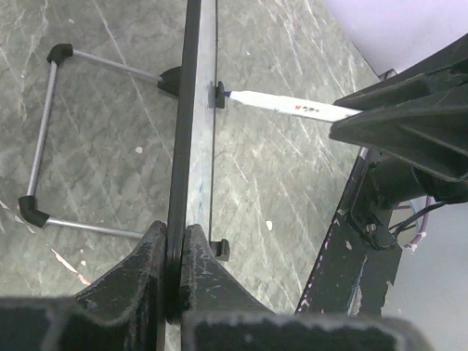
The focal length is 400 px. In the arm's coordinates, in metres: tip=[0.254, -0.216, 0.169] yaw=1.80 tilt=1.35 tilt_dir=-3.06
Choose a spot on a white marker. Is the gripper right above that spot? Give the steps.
White marker: pixel (295, 107)
Spot straight below the gripper: (53, 289)
Error right in the picture ≈ 0.078 m
Error up in the picture ≈ 0.090 m
Picture right, in the arm's axes = (cos(yaw), sin(yaw)) = (cos(1.80), sin(1.80)) = (-0.227, 0.974)
Picture up, in the arm's axes = (-sin(yaw), cos(yaw)) = (-0.974, -0.227)
Move = error right × picture right + error up × picture up = 0.078 × (-0.227, 0.974) + 0.090 × (-0.974, -0.227) = (-0.105, 0.056) m
Target = tip + move = (0.254, -0.216) + (-0.105, 0.056) = (0.149, -0.160) m
Length of the move = √((-0.105)² + 0.056²) = 0.119 m
Lined up (within 0.02 m)? 0.119 ≥ 0.02, so no
